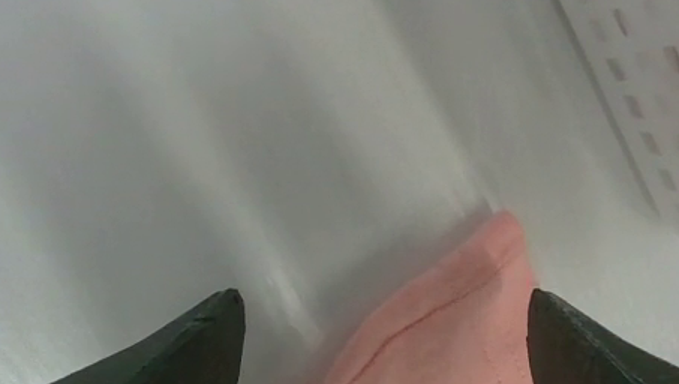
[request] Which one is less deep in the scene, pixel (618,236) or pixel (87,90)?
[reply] pixel (87,90)
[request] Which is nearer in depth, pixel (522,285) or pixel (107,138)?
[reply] pixel (107,138)
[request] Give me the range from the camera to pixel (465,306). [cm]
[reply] 17
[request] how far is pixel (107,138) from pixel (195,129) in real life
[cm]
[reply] 2
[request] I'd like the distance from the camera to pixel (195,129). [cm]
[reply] 15
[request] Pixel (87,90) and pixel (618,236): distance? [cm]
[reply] 14
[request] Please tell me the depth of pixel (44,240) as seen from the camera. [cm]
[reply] 15
